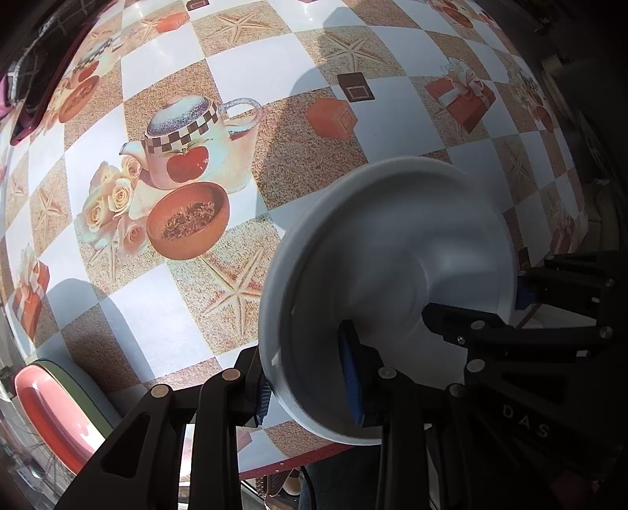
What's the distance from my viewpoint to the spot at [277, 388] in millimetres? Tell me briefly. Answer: The camera is 77 mm from the spot at [277, 388].
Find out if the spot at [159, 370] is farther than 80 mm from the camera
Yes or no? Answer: Yes
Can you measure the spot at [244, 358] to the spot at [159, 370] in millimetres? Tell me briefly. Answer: 78 mm
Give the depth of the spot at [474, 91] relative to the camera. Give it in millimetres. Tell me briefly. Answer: About 128 mm.
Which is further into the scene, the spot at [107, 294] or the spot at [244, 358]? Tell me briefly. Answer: The spot at [107, 294] is the farther one.
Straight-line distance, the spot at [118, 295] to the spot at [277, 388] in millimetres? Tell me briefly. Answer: Close to 111 mm.
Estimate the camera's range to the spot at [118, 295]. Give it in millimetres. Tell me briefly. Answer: About 111 mm from the camera.
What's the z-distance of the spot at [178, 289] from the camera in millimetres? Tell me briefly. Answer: Estimated at 117 mm.
